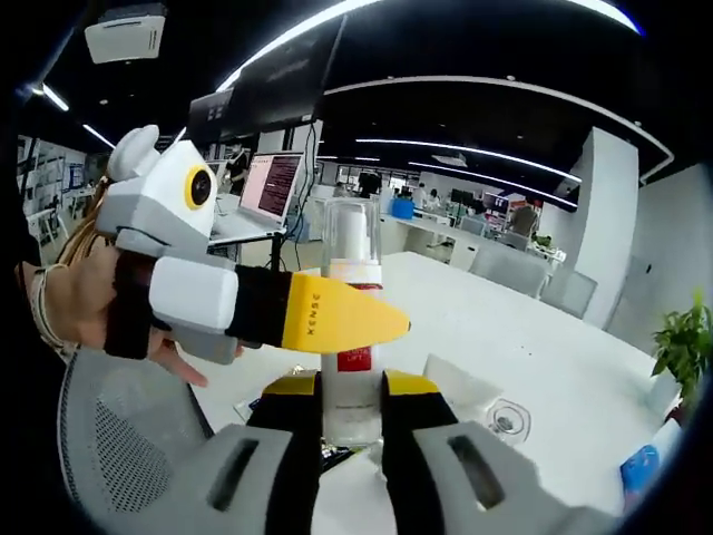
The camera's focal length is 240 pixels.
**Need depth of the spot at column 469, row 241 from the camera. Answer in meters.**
Its depth is about 2.240 meters.

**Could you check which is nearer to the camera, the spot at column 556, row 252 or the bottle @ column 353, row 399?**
the bottle @ column 353, row 399

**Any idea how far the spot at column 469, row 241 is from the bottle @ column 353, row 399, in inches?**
About 97.7 inches apart.

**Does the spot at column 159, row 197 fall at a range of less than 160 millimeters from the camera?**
Yes.

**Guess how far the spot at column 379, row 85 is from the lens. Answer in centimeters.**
The depth is 261.6 centimeters.

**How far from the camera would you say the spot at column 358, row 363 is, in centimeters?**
10.0 centimeters from the camera.

